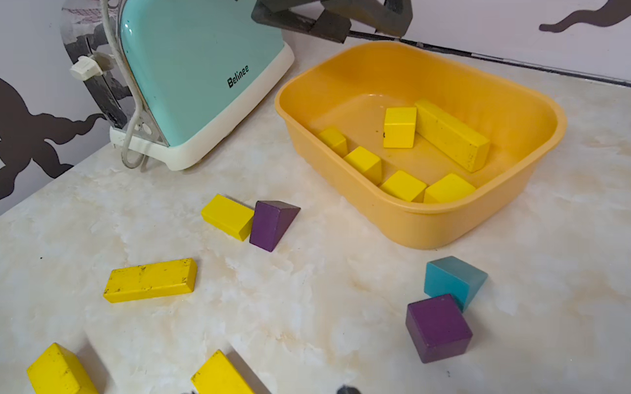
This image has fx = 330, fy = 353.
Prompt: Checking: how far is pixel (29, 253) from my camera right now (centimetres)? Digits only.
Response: 37

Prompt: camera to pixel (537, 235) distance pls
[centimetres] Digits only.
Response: 29

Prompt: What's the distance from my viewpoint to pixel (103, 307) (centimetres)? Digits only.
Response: 30

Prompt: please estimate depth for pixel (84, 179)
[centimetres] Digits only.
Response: 45

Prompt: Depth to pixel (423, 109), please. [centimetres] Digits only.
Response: 37

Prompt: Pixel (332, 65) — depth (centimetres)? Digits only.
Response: 42

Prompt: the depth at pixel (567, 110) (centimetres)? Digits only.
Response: 39

